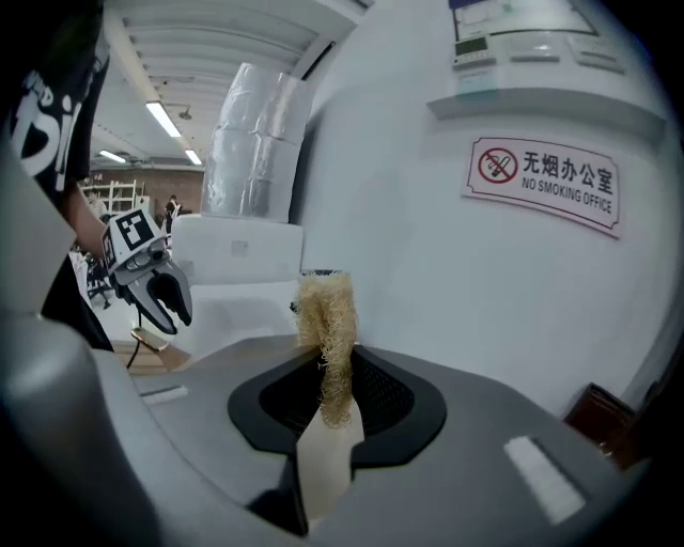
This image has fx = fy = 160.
How much distance separates the camera from the spot at x=430, y=147? Use mm. No need to be exact. Answer: 255 millimeters
Relative to the camera, is the spot at x=381, y=316 nearer than the spot at x=269, y=173? Answer yes or no. Answer: yes
Please compute the straight-line distance between the spot at x=430, y=147 and the spot at x=381, y=316. Use mm. No need to be exact. Answer: 381 millimeters
Depth estimate for the spot at x=423, y=159, please. Use mm. No need to be exact. Answer: 269 millimeters
What's the depth to the spot at x=213, y=270? Use mm. No need to be exact. Answer: 506 millimeters
For this image, determine the depth of the spot at x=468, y=314. Use mm. No need to be exact. Answer: 215 millimeters
Along the viewing direction, how far away is the spot at x=323, y=202? Use mm. No need to be exact. Answer: 571 millimeters
